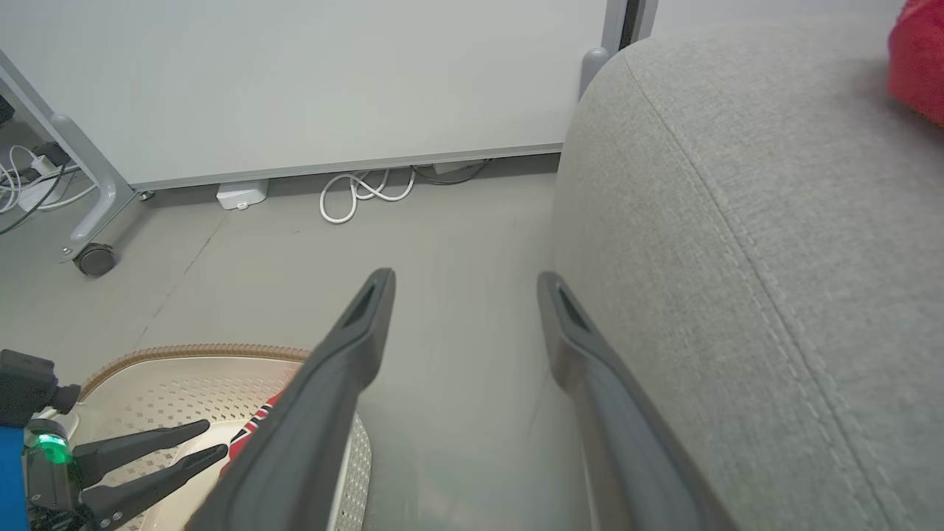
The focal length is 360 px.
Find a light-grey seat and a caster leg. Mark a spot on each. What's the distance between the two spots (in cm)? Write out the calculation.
Light-grey seat: pixel (774, 222), depth ≈ 14.1 cm
Caster leg: pixel (92, 254), depth ≈ 63.6 cm
Offset in the image plane ≈ 82.0 cm
Depth offset = 63.6 - 14.1 = 49.5 cm
Straight-line distance = √(offset in the image plane² + depth offset²) = √(82.0² + 49.5²) = 95.8 cm
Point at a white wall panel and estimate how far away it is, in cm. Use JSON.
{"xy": [332, 74], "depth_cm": 56.9}
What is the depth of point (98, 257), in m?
0.645
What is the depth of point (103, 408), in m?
0.337
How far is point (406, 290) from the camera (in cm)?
56.9
